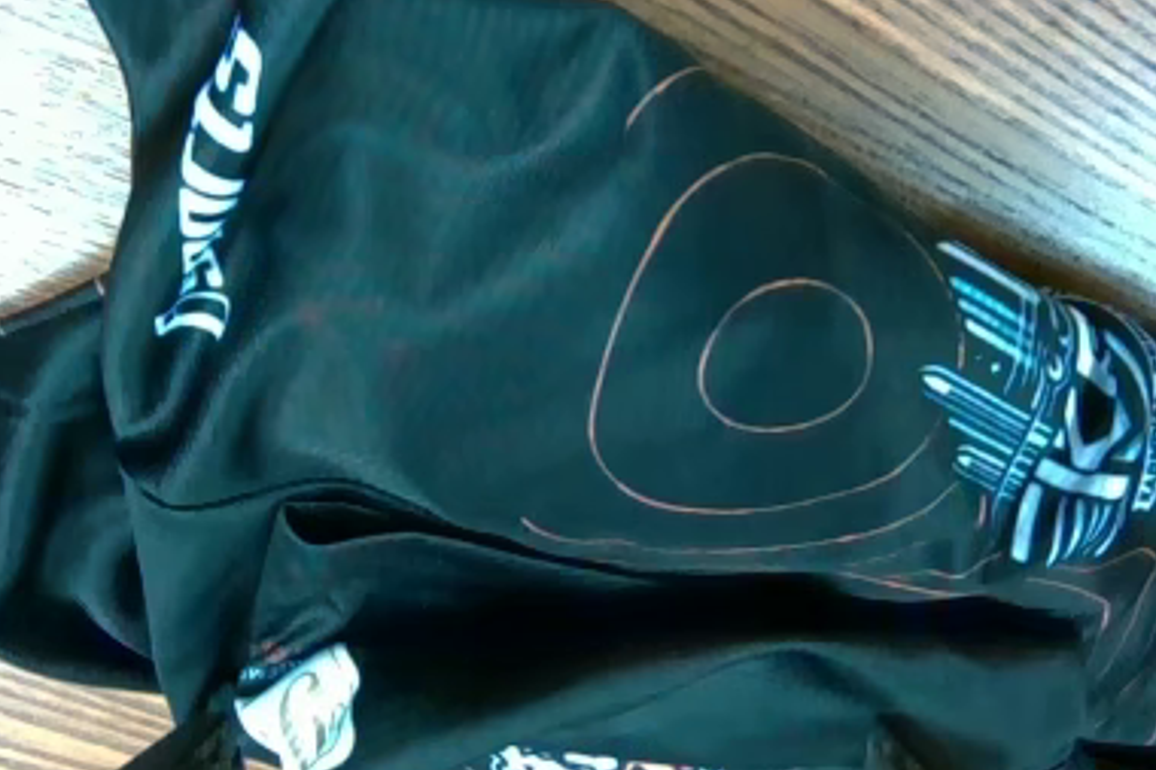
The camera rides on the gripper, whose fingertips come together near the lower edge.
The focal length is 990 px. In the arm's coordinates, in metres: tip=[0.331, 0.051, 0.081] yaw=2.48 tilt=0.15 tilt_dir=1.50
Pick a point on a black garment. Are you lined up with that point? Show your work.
Black garment: pixel (536, 406)
Where the gripper would land: (522, 395)
Offset right in the image ≈ 0.003 m
Offset up in the image ≈ -0.002 m
Image right, in the arm's axes = (cos(yaw), sin(yaw)) = (cos(2.48), sin(2.48)) = (-0.789, 0.614)
Image up, in the arm's axes = (-sin(yaw), cos(yaw)) = (-0.614, -0.789)
Move = offset right × image right + offset up × image up = 0.003 × (-0.789, 0.614) + (-0.002) × (-0.614, -0.789) = (-0.001, 0.003) m
Goal = tip + move = (0.331, 0.051) + (-0.001, 0.003) = (0.330, 0.054) m
Length of the move = √((-0.001)² + 0.003²) = 0.003 m
Lined up (within 0.02 m)? 0.003 < 0.02, so yes
